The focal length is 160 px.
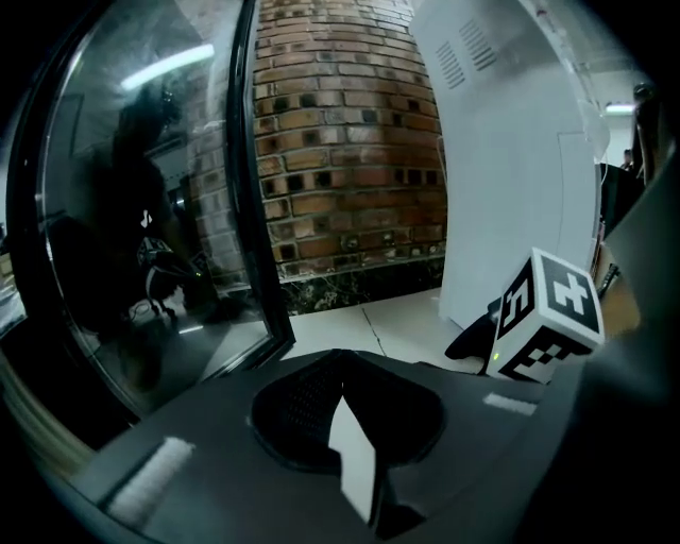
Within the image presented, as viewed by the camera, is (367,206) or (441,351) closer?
(441,351)

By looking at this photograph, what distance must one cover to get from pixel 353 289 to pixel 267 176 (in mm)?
402

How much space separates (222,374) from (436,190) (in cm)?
71.5

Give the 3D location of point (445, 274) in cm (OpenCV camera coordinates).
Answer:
(26.1, 0.7, 34.9)

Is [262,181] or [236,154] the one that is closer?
[236,154]

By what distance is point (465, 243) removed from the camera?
27.8 cm

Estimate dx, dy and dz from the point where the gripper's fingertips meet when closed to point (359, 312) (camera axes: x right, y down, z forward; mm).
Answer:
(53, 69, 353)

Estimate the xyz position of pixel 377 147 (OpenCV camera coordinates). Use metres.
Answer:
(0.108, -0.347, 0.372)

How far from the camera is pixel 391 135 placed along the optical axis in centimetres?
36.3

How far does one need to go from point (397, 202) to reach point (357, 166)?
0.15 m

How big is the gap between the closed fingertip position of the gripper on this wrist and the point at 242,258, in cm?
24.6

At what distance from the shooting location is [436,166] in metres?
0.40

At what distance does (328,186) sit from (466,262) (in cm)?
37.9

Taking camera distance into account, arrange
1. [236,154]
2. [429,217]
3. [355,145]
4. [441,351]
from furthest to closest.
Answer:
1. [429,217]
2. [355,145]
3. [441,351]
4. [236,154]

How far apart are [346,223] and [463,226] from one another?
287mm

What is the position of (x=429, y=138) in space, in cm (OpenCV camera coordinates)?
(28.3, -41.7, 37.3)

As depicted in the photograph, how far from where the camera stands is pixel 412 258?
492mm

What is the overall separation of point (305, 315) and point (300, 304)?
0.131 ft

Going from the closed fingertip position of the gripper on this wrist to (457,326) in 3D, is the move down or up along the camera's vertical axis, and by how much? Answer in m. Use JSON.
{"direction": "down", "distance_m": 0.087}

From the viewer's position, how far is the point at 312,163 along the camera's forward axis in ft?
1.21

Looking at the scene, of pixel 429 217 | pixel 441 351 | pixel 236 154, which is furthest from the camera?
pixel 429 217

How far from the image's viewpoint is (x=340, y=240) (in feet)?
1.47

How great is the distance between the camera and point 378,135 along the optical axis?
36.0 cm

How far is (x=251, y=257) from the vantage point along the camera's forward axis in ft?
0.86

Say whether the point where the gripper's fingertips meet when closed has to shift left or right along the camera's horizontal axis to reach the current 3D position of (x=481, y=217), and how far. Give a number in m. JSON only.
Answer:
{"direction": "right", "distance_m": 0.256}

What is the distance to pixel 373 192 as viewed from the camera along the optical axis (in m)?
0.41

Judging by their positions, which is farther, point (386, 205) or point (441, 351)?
point (386, 205)
